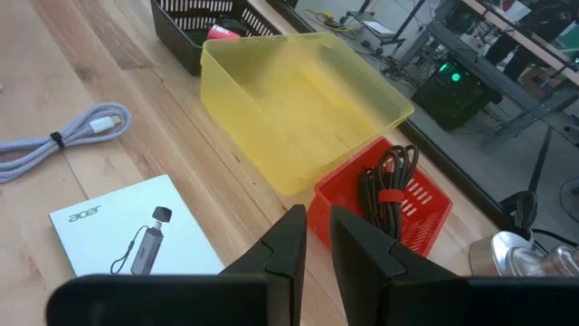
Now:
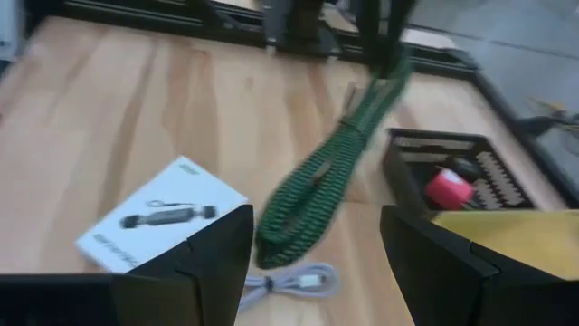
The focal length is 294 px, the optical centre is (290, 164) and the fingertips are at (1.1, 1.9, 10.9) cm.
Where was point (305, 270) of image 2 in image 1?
[92, 114]
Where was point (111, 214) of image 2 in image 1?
out of view
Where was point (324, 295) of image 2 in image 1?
[122, 132]
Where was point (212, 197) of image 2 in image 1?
out of view
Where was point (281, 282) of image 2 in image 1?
[70, 133]
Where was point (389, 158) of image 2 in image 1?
[158, 23]
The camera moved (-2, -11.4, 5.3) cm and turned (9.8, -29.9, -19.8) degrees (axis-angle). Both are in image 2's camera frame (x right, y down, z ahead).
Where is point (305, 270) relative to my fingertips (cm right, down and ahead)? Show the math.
In image 1: (92, 114)
Lens distortion: small
With the camera's turn undone = (92, 114) rotated by (-9.8, 29.9, 19.8) degrees = (284, 140)
Shift in y = 140 - 270 = -130 px
Pixels from centre = 140 - 164 = -24 px
Depth = (focal length * move down - pixels from centre * move ahead) / shift = (294 * (-11.4) - (-24) * 5.3) / (-130) = (-3351.6 - (-127.2)) / (-130) = -3224.4 / (-130) = 24.8 cm
Right of the camera = (x - centre x) * depth / focal length = (305 - 290) * 24.8 / 294 = 1.3 cm
Down from the camera = (y - centre y) * depth / focal length = (270 - 164) * 24.8 / 294 = 8.9 cm
From the fingertips = (right, down, depth) - fingertips = (1.3, 8.9, 24.8) - (1.1, 1.9, 10.9) = (0.2, 7.0, 13.9) cm
Between the fingers? no
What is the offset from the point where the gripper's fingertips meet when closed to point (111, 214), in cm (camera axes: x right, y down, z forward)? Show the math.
In image 1: out of view, so can't triangulate
Depth ~ 24.2 cm
Right of the camera = (x - centre x) * depth / focal length = (111 - 290) * 24.2 / 294 = -14.7 cm
Down from the camera = (y - centre y) * depth / focal length = (214 - 164) * 24.2 / 294 = 4.1 cm
From the fingertips = (right, down, depth) - fingertips = (-14.7, 4.1, 24.2) - (1.1, 1.9, 10.9) = (-15.8, 2.2, 13.3) cm
Between the fingers? no
